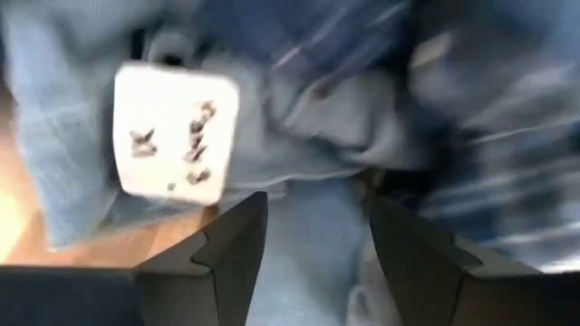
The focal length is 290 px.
**Assuming x increases rightward, does the white label at 172,131 have a larger x-coordinate than the image's centre pixel?
a: yes
b: no**
b: no

**Suppose two grippers wait at opposite side edges of the image. Which one, right or left, has the longer reach to the white label at 172,131?
a: right
b: left**
a: right

